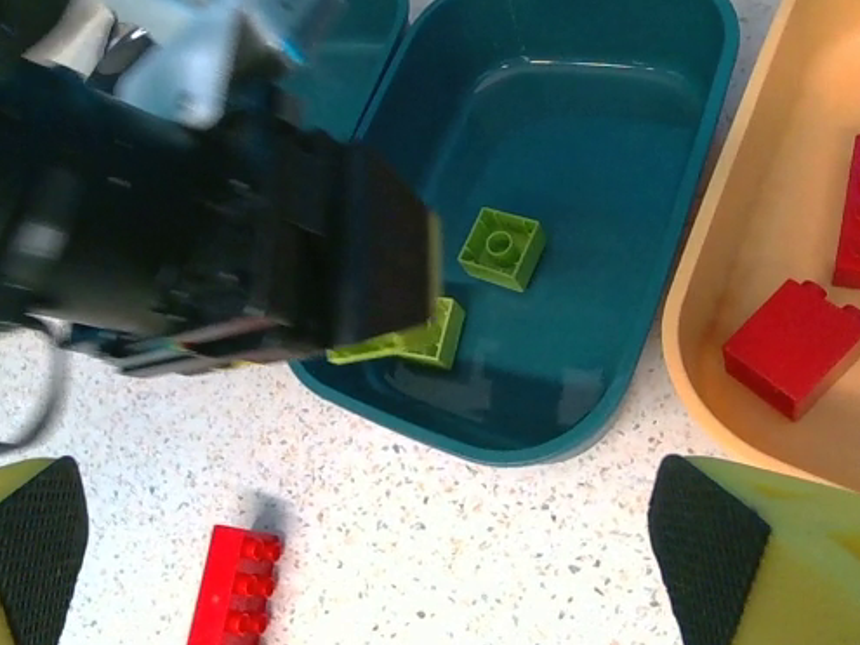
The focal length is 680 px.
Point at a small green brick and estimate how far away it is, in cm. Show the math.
Pixel: (502, 249)
Edges: (469, 233), (536, 262)
Size in pixels = √((536 − 469)² + (262 − 233)²) = 73 px
Physical size ≈ 3.6 cm
Depth = focal length × physical size ÷ size in pixels = 680 × 3.6 ÷ 73 = 33.5 cm
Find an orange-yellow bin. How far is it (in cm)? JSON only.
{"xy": [831, 75], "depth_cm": 31.7}
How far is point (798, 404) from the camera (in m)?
0.25
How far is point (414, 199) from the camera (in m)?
0.20
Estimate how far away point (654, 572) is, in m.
0.27
